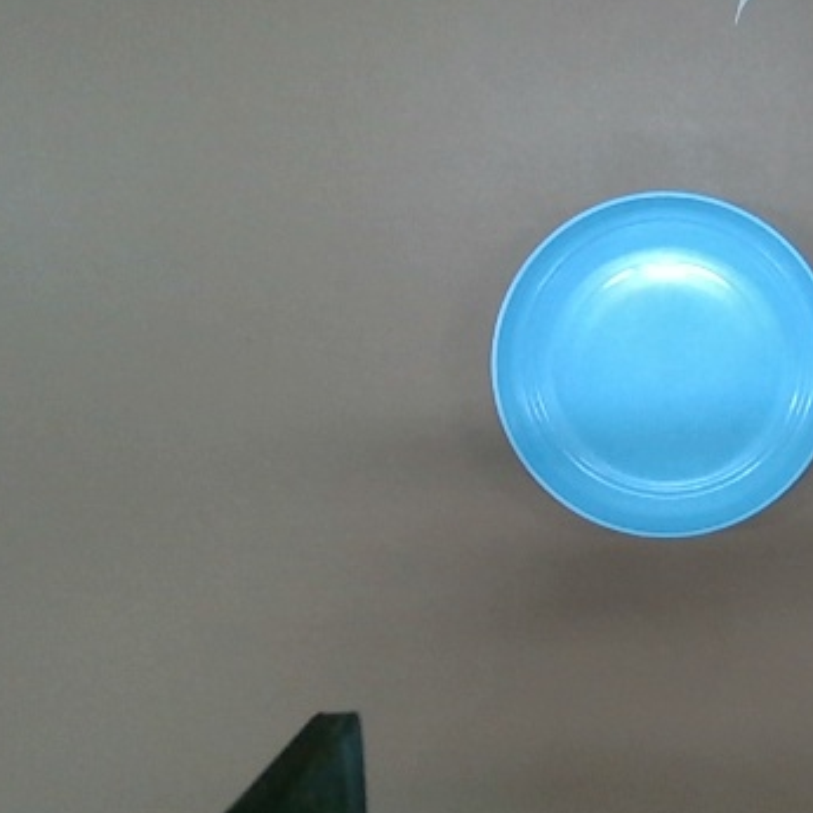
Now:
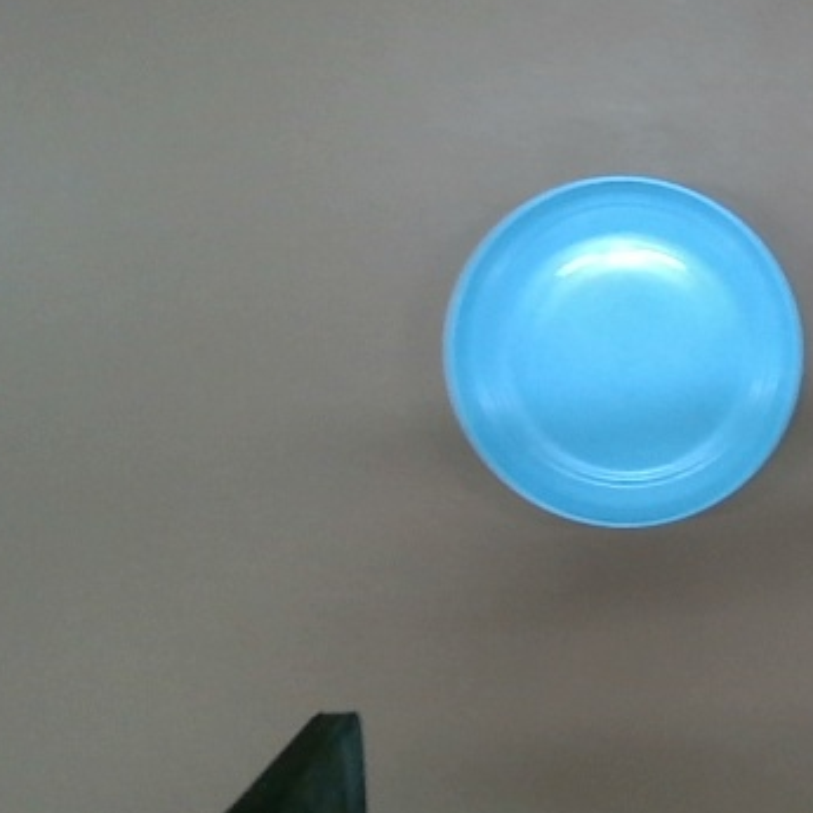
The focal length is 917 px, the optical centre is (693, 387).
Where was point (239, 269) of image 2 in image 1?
[291, 265]
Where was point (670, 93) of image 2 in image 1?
[723, 113]
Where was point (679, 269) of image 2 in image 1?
[723, 286]
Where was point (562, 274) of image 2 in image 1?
[608, 285]
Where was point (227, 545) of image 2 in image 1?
[262, 536]
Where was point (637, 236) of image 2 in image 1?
[683, 251]
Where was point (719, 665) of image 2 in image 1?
[742, 678]
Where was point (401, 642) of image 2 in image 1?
[429, 640]
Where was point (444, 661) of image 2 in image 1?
[470, 660]
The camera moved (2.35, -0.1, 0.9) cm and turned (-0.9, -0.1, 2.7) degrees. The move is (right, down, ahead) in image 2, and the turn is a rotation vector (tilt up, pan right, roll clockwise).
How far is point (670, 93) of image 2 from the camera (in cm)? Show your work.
In image 1: (723, 113)
Lens distortion: small
Without the rotation = (723, 113) rotated by (0.9, 0.1, -2.7) degrees = (711, 96)
Parallax in x = 711 - 670 = 41 px
Pixels from centre = 711 - 693 = 18 px
Depth = (focal length * move right - pixels from centre * move ahead) / parallax = (917 * 2.35 - 18 * 0.9) / 41 = (2154.95 - 16.2) / 41 = 2138.75 / 41 = 52.2 cm
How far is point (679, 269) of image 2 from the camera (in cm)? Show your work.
In image 1: (723, 286)
Lens distortion: small
Without the rotation = (723, 286) rotated by (0.9, 0.1, -2.7) degrees = (720, 270)
Parallax in x = 720 - 679 = 41 px
Pixels from centre = 720 - 693 = 27 px
Depth = (focal length * move right - pixels from centre * move ahead) / parallax = (917 * 2.35 - 27 * 0.9) / 41 = (2154.95 - 24.3) / 41 = 2130.65 / 41 = 52.0 cm
